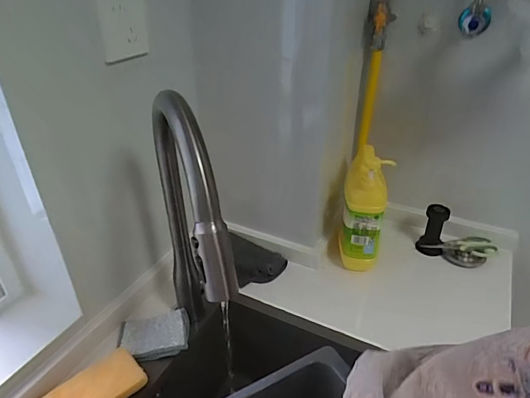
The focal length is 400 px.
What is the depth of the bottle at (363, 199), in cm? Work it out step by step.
Edges: (373, 146), (348, 269)
True size ≈ 23.9 cm
Size in the image = √((373 − 348)² + (269 − 146)²) = 126 px
Depth = focal length × true size ÷ size in the image = 400 × 23.9 ÷ 126 = 75.9 cm
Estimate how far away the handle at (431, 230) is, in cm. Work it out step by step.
Edges: (438, 203), (427, 255)
True size ≈ 11.1 cm
Size in the image = √((438 − 427)² + (255 − 203)²) = 53 px
Depth = focal length × true size ÷ size in the image = 400 × 11.1 ÷ 53 = 83.8 cm
